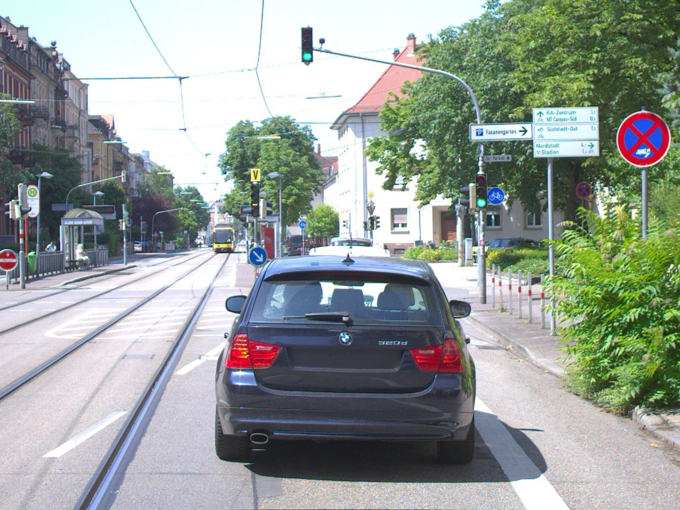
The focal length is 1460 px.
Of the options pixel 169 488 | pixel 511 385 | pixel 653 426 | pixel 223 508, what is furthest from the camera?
pixel 511 385

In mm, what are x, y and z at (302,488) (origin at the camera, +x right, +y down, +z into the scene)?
(-233, 1443, 9053)

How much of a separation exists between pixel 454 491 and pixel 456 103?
4581 cm

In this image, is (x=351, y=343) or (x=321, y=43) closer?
(x=351, y=343)

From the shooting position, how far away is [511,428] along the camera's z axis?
12289 millimetres

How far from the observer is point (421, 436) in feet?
29.3

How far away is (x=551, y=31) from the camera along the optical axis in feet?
139

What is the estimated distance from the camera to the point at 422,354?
29.5ft

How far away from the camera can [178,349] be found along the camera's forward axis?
2015 cm

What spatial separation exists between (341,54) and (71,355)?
16.4 metres

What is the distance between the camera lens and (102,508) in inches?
331

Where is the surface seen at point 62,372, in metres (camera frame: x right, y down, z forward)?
(-3.19, 1.34, 16.75)

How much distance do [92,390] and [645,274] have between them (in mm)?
5816

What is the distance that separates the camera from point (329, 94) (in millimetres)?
68947

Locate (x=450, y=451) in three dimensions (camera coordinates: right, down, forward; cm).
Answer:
(75, 133, 992)

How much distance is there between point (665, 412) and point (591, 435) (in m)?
1.29

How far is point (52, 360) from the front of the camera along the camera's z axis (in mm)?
18478

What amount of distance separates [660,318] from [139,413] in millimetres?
4868

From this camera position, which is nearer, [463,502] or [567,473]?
[463,502]

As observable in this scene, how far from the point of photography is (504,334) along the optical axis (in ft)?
82.2

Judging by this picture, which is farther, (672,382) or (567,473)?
(672,382)

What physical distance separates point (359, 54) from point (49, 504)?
26739 millimetres

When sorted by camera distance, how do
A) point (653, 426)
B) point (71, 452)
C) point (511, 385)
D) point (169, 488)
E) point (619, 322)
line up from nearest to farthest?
1. point (169, 488)
2. point (71, 452)
3. point (653, 426)
4. point (619, 322)
5. point (511, 385)
